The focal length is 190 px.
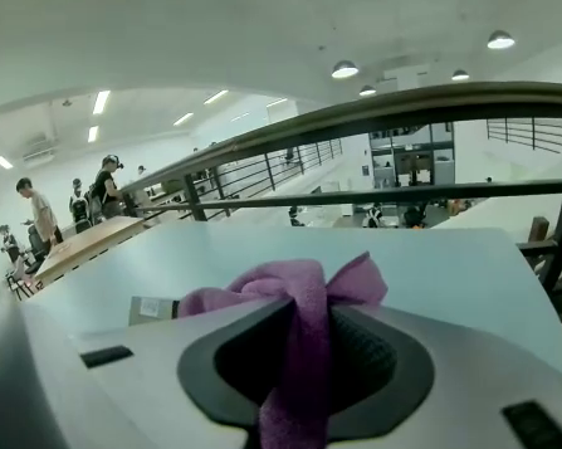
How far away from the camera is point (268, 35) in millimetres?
2642

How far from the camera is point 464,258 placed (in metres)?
0.210

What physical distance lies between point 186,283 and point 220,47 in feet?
11.653

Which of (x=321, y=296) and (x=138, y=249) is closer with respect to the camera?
(x=321, y=296)

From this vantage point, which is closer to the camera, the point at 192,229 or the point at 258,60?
the point at 192,229

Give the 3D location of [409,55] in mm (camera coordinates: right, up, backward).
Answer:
(3586, 4801, -3408)

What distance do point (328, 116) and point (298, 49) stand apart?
15.281ft

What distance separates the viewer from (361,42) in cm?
305.0

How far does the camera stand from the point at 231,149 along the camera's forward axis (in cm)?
61.7

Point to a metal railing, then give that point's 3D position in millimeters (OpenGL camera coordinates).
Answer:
(472, 186), at (438, 75, -304)

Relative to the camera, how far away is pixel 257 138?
0.545 m

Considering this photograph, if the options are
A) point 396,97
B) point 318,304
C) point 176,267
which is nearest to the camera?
point 318,304

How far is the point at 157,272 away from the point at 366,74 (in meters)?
7.121

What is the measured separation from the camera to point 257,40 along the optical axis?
2574mm

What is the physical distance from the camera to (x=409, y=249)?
27.9 cm

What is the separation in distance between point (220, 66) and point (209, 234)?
3309 mm

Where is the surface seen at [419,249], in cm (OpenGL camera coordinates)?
(22.8, -4.8, -26.9)

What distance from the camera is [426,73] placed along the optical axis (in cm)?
374.0
